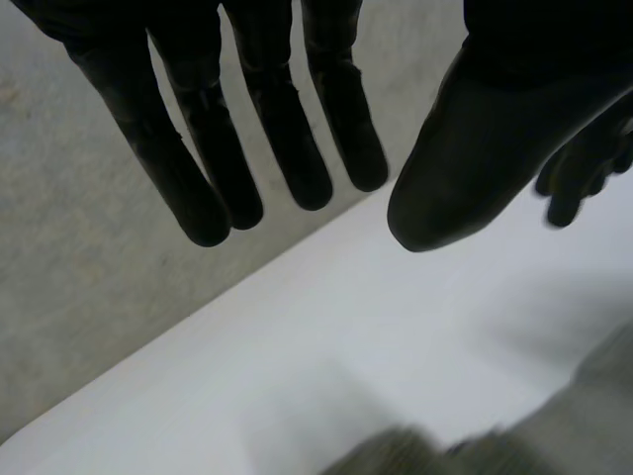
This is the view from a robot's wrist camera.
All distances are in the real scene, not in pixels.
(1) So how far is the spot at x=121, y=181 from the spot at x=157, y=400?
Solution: 334mm
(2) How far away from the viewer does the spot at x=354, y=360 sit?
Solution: 337mm
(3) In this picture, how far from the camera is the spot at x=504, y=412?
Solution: 228mm
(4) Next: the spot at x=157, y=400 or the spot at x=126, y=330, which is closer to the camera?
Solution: The spot at x=157, y=400
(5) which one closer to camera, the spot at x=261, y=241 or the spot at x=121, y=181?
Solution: The spot at x=121, y=181
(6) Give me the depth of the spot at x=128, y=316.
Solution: 623mm
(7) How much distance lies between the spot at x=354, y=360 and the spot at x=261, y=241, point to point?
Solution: 395mm
